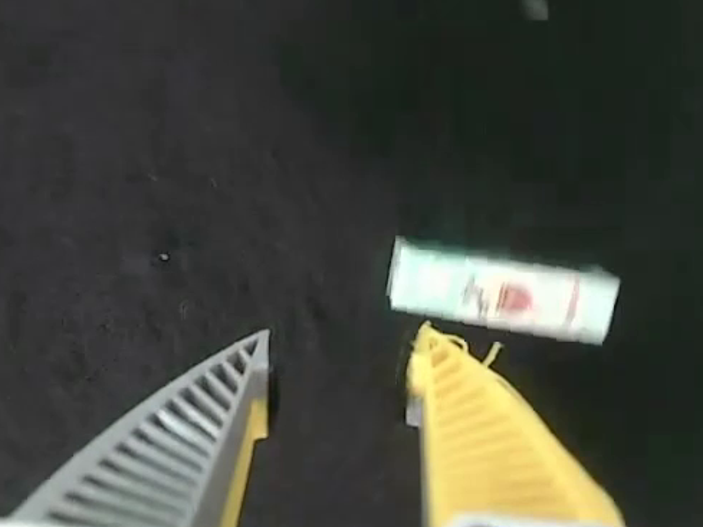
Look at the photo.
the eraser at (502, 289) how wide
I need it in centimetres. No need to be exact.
2 centimetres
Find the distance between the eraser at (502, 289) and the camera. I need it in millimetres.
200 millimetres
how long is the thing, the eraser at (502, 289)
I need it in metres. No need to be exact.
0.07 metres
